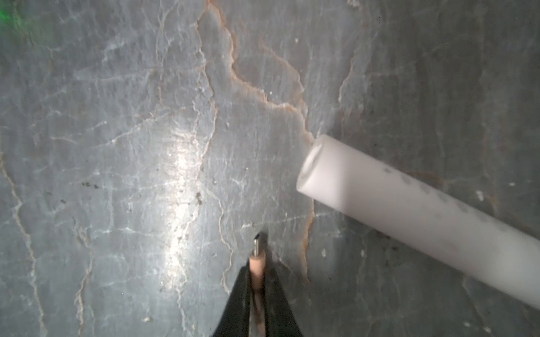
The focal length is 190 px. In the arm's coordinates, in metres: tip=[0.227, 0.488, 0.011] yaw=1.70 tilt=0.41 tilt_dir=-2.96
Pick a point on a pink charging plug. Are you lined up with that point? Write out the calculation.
Pink charging plug: at (256, 261)
Spot straight below the gripper: (261, 276)
Error right in the picture ≈ -0.003 m
Error up in the picture ≈ 0.011 m
Picture right, in the arm's axes = (cos(yaw), sin(yaw)) = (cos(1.70), sin(1.70)) = (-0.129, 0.992)
Picture up, in the arm's axes = (-sin(yaw), cos(yaw)) = (-0.992, -0.129)
Move = error right × picture right + error up × picture up = -0.003 × (-0.129, 0.992) + 0.011 × (-0.992, -0.129) = (-0.011, -0.004) m
Goal = tip + move = (0.227, 0.488) + (-0.011, -0.004) = (0.216, 0.484) m
Distance to move = √((-0.011)² + (-0.004)²) = 0.012 m
Lined up (within 0.02 m)? 0.012 < 0.02, so yes
